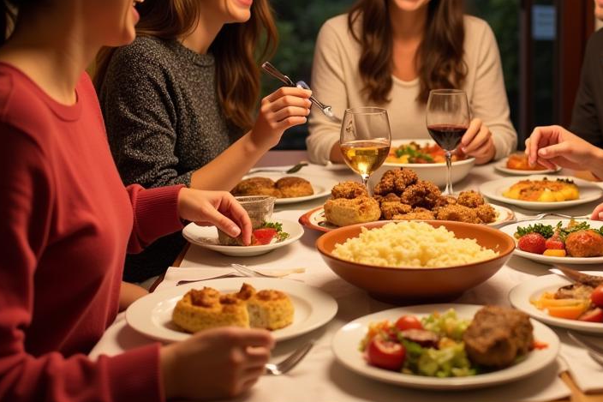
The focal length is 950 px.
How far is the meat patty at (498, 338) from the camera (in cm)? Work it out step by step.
Edge pixels: (462, 338), (533, 338)
Physical span ≈ 9.2 cm
Apparent span = 533 - 462 = 71 px
Depth = focal length * physical span / apparent span = 950 * 9.2 / 71 = 123.1 cm
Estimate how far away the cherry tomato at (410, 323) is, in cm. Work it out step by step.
Edge pixels: (394, 324), (421, 322)
Physical span ≈ 3.8 cm
Apparent span = sqrt((421 - 394)^2 + (324 - 322)^2) = 27 px
Depth = focal length * physical span / apparent span = 950 * 3.8 / 27 = 133.7 cm
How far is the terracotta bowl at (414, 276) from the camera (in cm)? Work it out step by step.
Edge pixels: (316, 248), (515, 248)
Physical span ≈ 30.6 cm
Apparent span = 515 - 316 = 199 px
Depth = focal length * physical span / apparent span = 950 * 30.6 / 199 = 146.1 cm
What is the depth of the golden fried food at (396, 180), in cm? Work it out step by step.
Edge pixels: (377, 183), (417, 182)
Physical span ≈ 8.8 cm
Apparent span = sqrt((417 - 377)^2 + (183 - 182)^2) = 40 px
Depth = focal length * physical span / apparent span = 950 * 8.8 / 40 = 209.0 cm
